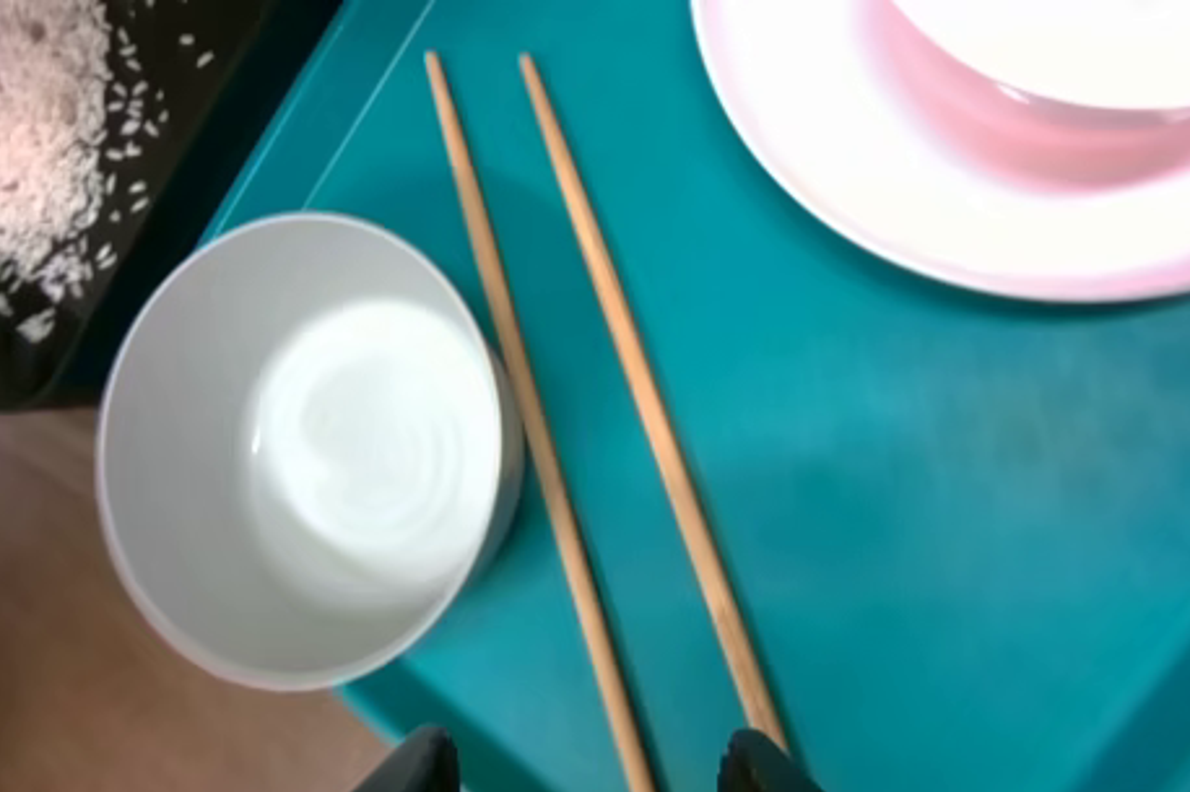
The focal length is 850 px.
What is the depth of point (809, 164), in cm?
20.7
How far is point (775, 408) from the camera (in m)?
0.225
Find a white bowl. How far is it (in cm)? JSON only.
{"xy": [313, 453], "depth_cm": 26.1}
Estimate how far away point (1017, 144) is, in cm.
20.2
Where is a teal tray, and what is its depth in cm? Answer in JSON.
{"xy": [1069, 507], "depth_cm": 20.4}
